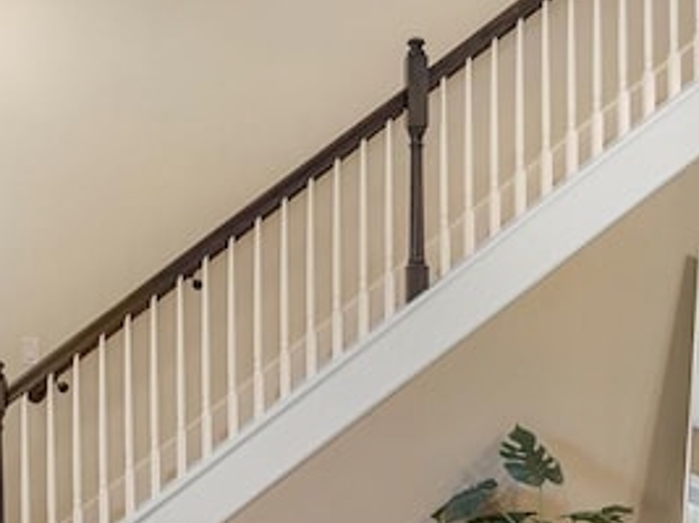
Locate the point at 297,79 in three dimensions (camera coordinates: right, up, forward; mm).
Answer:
(-255, 854, 5102)

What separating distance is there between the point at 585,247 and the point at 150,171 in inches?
80.9

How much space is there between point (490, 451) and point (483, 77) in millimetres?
1906

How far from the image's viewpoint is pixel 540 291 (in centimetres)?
404

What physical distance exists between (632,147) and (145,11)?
231 cm

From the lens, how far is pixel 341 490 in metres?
3.93

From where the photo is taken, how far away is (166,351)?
4736mm

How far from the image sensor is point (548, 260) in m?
4.04

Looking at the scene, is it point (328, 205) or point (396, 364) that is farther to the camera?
point (328, 205)

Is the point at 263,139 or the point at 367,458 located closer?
the point at 367,458

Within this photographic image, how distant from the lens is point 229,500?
389cm

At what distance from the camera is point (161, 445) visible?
15.0 feet

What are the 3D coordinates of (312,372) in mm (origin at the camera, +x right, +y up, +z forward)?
(-140, -413, 3977)

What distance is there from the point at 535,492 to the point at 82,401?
2084mm

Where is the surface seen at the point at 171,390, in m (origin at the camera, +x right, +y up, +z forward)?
(-0.79, -0.58, 4.71)

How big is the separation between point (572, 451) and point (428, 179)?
1.56m

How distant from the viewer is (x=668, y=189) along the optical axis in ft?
13.5

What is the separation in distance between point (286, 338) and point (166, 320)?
1.79 feet

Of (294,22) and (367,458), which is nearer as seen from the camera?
(367,458)

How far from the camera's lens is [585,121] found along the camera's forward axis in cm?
496

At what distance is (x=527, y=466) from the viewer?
3.78 m
